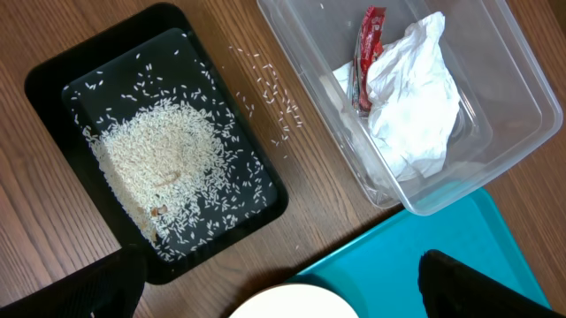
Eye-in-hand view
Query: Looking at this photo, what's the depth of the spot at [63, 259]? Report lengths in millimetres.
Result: About 333 millimetres.
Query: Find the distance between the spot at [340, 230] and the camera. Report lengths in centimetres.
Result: 36.9 centimetres, roughly.
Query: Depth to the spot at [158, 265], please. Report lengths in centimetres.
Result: I'd say 34.4 centimetres.
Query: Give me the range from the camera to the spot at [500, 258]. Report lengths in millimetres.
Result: Roughly 388 millimetres from the viewpoint.
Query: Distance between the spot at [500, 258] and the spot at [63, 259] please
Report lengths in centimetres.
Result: My estimate is 55.7 centimetres.
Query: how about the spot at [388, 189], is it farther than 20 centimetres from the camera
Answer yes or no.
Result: Yes.
